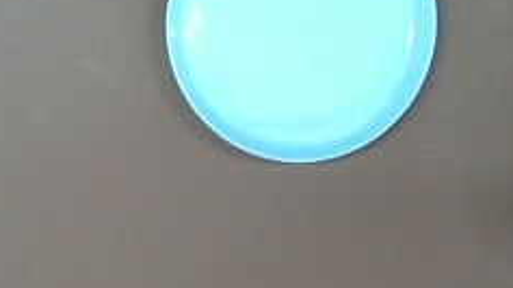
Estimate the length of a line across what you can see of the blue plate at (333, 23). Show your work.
Physical span: about 18.6 cm
Opposite edges: (167, 23), (436, 23)
Span in pixels = 436 - 167 = 269 px
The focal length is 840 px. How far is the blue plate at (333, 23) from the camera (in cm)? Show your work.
Depth = focal length * physical span / span in pixels = 840 * 18.6 / 269 = 58.1 cm
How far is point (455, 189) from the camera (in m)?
0.616
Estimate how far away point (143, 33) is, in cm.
59.7
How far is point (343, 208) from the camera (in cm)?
62.1
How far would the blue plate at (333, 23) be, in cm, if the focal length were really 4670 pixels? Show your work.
Depth = focal length * physical span / span in pixels = 4670 * 18.6 / 269 = 322.9 cm
